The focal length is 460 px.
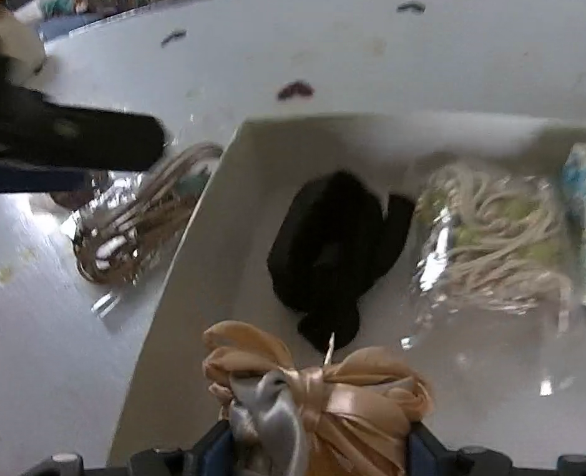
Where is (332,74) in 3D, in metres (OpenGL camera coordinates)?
(0.030, 0.131, -0.354)

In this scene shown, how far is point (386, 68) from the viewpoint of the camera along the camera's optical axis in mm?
345

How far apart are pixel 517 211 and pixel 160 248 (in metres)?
0.195

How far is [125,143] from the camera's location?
0.388 feet

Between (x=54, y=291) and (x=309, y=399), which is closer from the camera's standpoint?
(x=309, y=399)

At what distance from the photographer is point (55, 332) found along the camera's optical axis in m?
0.258

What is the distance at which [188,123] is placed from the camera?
0.358 m

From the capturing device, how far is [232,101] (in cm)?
36.2

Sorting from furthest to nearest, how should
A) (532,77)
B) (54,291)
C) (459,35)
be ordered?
1. (459,35)
2. (532,77)
3. (54,291)

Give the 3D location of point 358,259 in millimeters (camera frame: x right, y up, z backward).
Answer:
(30, -10, -214)

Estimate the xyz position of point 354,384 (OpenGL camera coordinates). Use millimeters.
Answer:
(18, -42, -129)

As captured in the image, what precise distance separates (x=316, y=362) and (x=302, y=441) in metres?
0.093

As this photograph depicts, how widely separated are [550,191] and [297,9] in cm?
36.4

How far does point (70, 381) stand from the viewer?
9.15 inches

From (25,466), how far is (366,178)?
0.829 feet

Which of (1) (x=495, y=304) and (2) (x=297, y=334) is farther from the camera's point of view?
(2) (x=297, y=334)

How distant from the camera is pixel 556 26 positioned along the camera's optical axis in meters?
0.352

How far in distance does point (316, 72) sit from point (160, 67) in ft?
0.579

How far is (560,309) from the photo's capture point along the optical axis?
6.18 inches

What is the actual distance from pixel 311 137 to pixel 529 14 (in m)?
0.301

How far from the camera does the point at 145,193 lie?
279 mm

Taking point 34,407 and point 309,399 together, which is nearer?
point 309,399

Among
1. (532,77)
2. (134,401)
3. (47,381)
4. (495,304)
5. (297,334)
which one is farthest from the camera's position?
(532,77)
